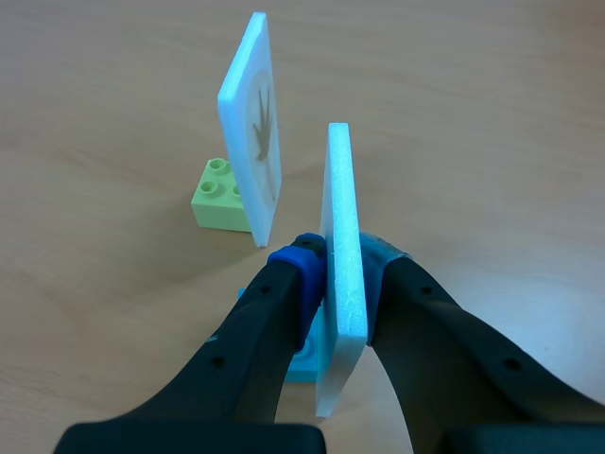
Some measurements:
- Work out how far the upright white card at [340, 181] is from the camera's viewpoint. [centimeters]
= 10.3
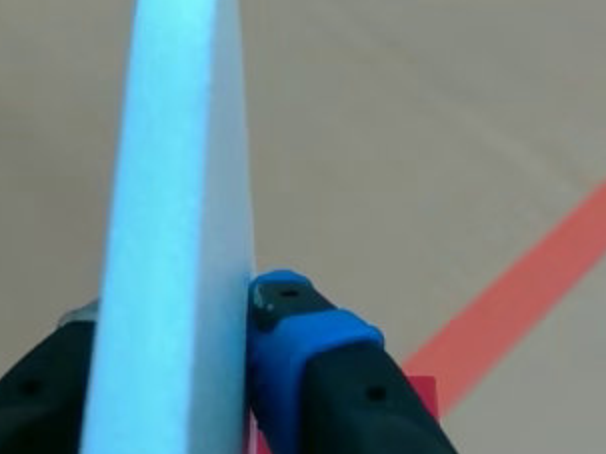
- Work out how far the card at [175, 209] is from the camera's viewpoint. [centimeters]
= 7.1
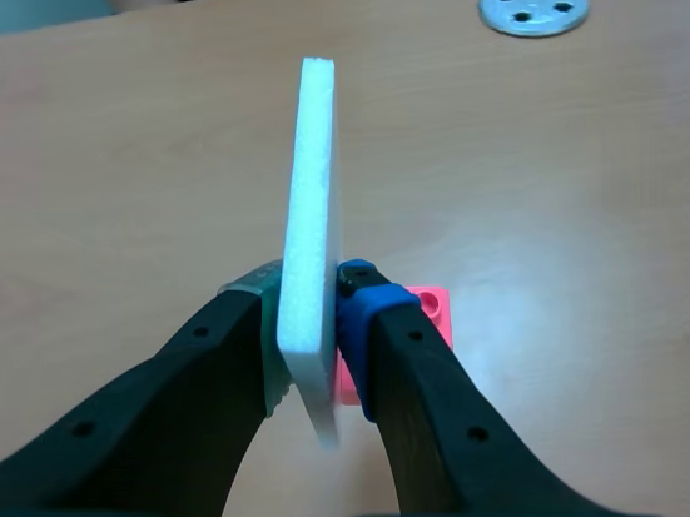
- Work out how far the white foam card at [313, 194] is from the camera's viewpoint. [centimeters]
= 8.8
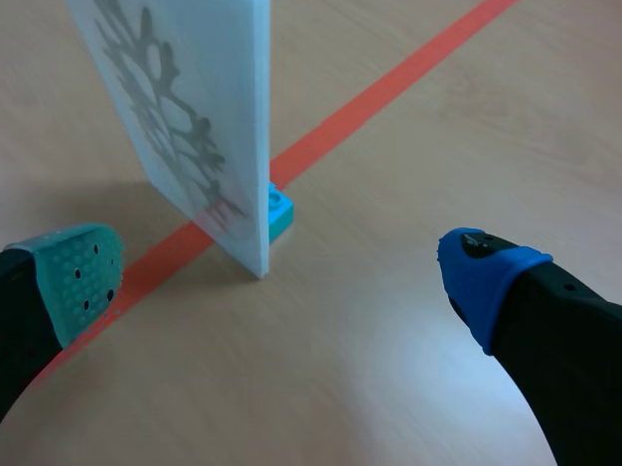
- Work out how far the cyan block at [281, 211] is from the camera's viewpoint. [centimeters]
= 20.0
